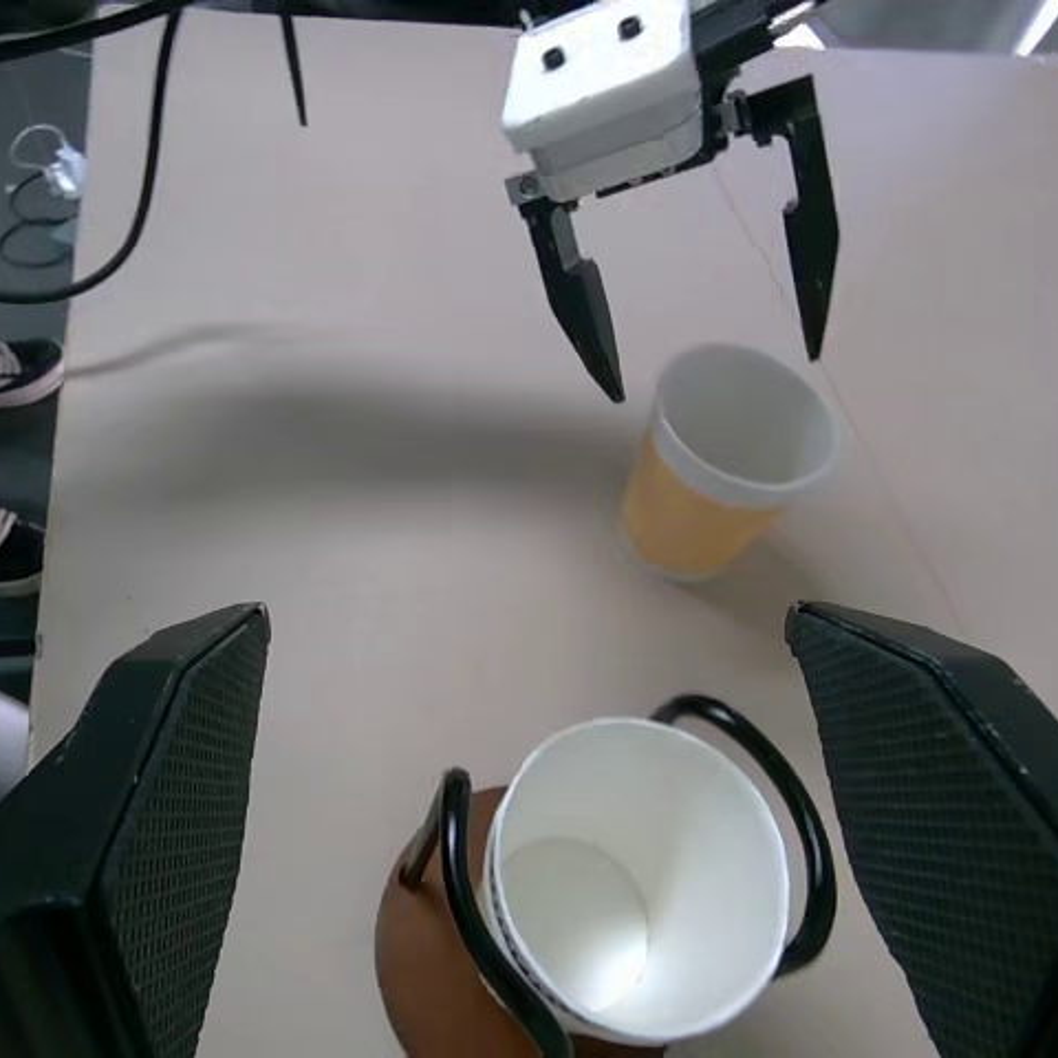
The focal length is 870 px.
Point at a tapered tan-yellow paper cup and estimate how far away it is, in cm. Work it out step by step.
Pixel: (743, 439)
Edge pixels: (629, 538), (794, 373)
Apparent size = √((794 - 629)² + (538 - 373)²) = 233 px
Real size ≈ 9.6 cm
Depth = focal length · real size / apparent size = 870 · 9.6 / 233 = 35.8 cm
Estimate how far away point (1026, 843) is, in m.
0.063
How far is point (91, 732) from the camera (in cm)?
7.0
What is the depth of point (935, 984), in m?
0.074
